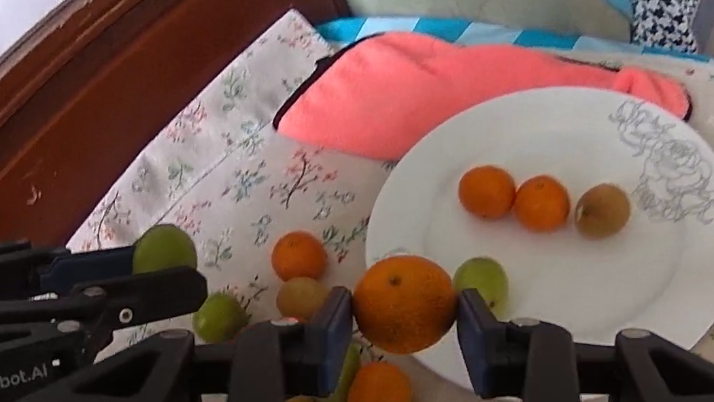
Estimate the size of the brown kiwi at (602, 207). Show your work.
True size ≈ 2.8 cm
Edges: (602, 183), (602, 238)
Apparent size = 238 − 183 = 55 px
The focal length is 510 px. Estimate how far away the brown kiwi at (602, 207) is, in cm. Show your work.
Distance = focal length × true size ÷ apparent size = 510 × 2.8 ÷ 55 = 26.0 cm
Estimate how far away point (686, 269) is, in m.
0.218
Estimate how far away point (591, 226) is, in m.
0.241
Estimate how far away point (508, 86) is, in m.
0.341
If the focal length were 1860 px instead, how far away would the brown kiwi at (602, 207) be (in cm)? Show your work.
Distance = focal length × true size ÷ apparent size = 1860 × 2.8 ÷ 55 = 94.7 cm
